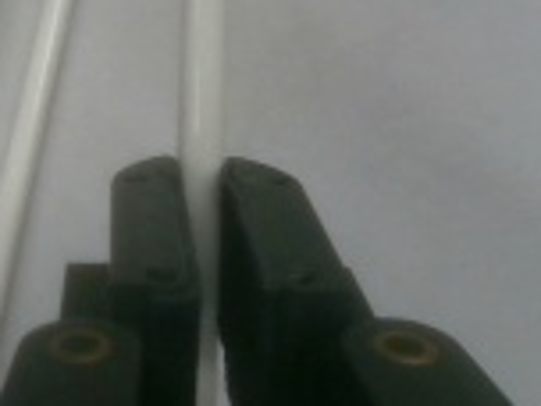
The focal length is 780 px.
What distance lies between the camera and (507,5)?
0.175 metres

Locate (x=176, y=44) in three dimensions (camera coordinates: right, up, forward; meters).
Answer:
(-0.020, 0.034, 0.164)

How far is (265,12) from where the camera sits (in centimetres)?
16.7

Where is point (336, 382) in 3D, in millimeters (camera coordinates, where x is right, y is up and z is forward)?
(5, -16, 71)

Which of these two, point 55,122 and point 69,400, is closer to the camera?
point 69,400

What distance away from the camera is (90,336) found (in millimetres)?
66

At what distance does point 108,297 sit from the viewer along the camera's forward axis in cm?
7.2

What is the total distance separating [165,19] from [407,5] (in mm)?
52

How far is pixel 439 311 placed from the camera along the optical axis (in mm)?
171

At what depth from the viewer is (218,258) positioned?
0.302 feet

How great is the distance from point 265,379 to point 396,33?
4.47 inches

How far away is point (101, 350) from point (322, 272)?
0.073ft

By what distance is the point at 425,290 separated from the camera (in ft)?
0.559

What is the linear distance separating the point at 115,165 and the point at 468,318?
0.080 m

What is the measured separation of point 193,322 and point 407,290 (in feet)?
0.342

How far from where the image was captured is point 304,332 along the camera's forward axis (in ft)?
0.239

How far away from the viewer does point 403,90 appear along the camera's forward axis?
0.561ft

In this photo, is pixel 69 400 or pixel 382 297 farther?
pixel 382 297

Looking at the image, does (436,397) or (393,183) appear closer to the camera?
(436,397)

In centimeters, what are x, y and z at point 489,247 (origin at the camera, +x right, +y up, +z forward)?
(4.4, -0.9, 17.3)

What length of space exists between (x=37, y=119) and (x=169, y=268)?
0.097 m
